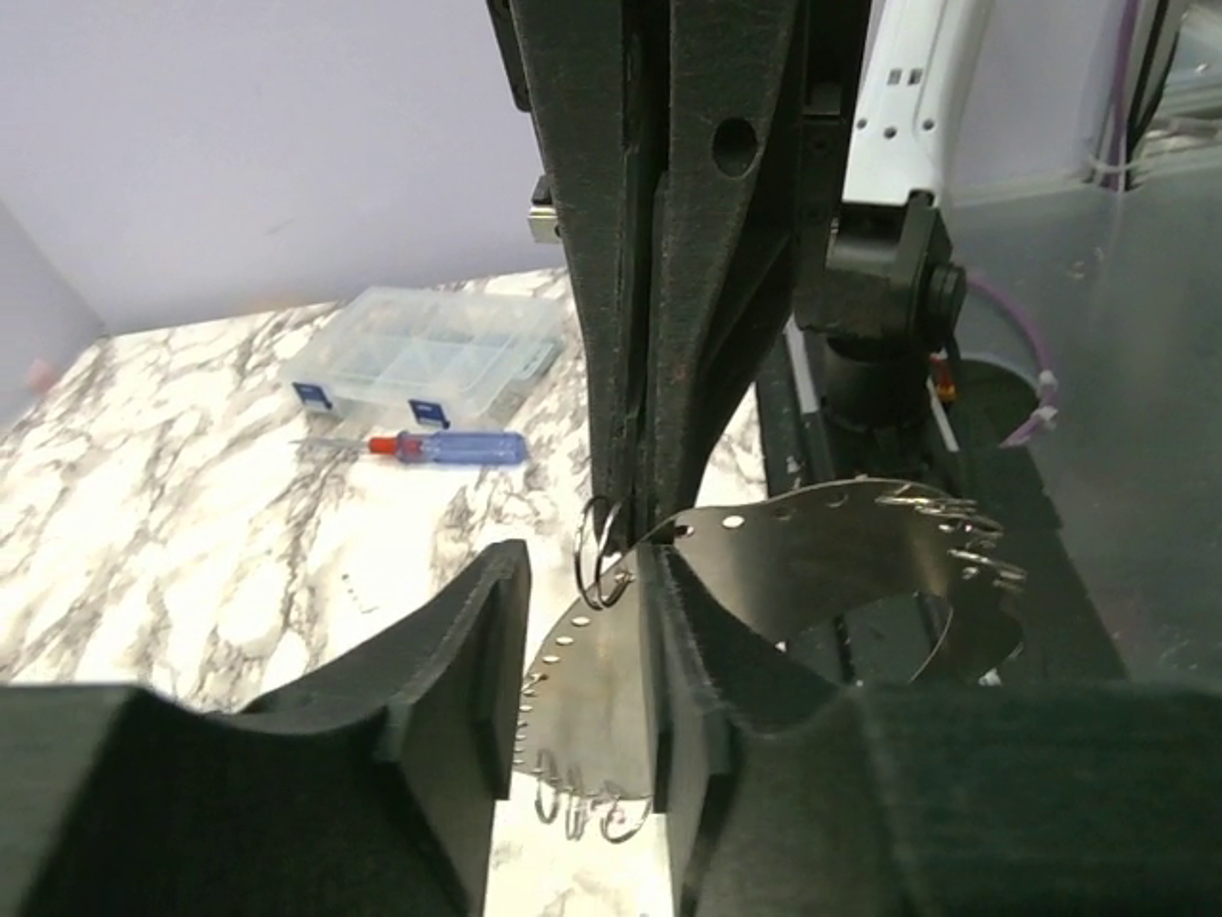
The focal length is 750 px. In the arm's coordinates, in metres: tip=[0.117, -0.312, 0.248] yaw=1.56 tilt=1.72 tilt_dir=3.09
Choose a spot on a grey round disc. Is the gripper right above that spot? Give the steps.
Grey round disc: pixel (800, 574)
Spot straight below the gripper: (596, 598)
Gap right in the image: about 0.042 m
Gap up in the image: about -0.003 m
Image right, in the arm's axes = (cos(yaw), sin(yaw)) = (cos(1.56), sin(1.56)) = (0.011, 1.000)
Image up, in the arm's axes = (-sin(yaw), cos(yaw)) = (-1.000, 0.011)
Move = gap right * image right + gap up * image up = 0.042 * (0.011, 1.000) + (-0.003) * (-1.000, 0.011) = (0.003, 0.042) m
New position = tip + move = (0.117, -0.312) + (0.003, 0.042) = (0.120, -0.270) m
Length of the move = sqrt(0.003^2 + 0.042^2) = 0.042 m
Lined up (within 0.02 m)? 0.042 >= 0.02, so no
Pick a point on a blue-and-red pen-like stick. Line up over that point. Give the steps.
Blue-and-red pen-like stick: pixel (449, 447)
Spot straight below the gripper: (596, 598)
Gap right in the image: about -0.157 m
Gap up in the image: about 0.313 m
Image right, in the arm's axes = (cos(yaw), sin(yaw)) = (cos(1.56), sin(1.56)) = (0.011, 1.000)
Image up, in the arm's axes = (-sin(yaw), cos(yaw)) = (-1.000, 0.011)
Move = gap right * image right + gap up * image up = -0.157 * (0.011, 1.000) + 0.313 * (-1.000, 0.011) = (-0.315, -0.154) m
New position = tip + move = (0.117, -0.312) + (-0.315, -0.154) = (-0.198, -0.466) m
Length of the move = sqrt((-0.315)^2 + (-0.154)^2) = 0.351 m
Lined up already (within 0.02 m)? 0.351 >= 0.02, so no
